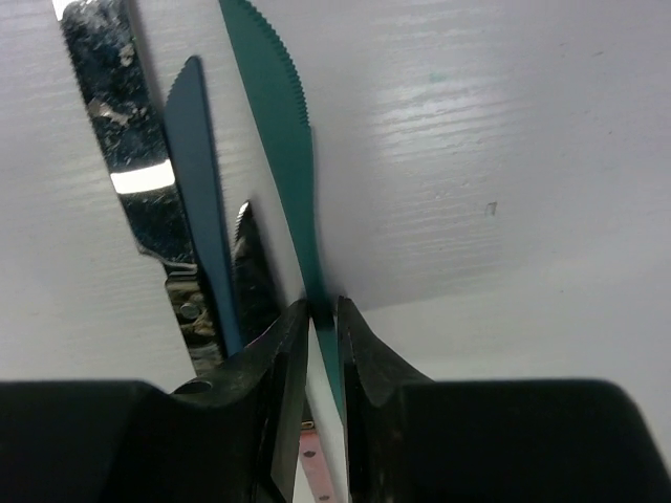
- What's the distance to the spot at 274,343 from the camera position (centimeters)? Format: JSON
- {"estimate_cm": 10.1}
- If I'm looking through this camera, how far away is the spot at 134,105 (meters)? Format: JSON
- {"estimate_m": 0.104}
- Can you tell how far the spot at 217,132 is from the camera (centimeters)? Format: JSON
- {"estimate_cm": 11.1}
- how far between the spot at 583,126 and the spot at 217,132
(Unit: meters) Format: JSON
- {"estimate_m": 0.102}
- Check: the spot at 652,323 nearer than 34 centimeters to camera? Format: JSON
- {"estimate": true}
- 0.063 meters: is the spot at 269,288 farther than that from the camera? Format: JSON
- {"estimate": true}
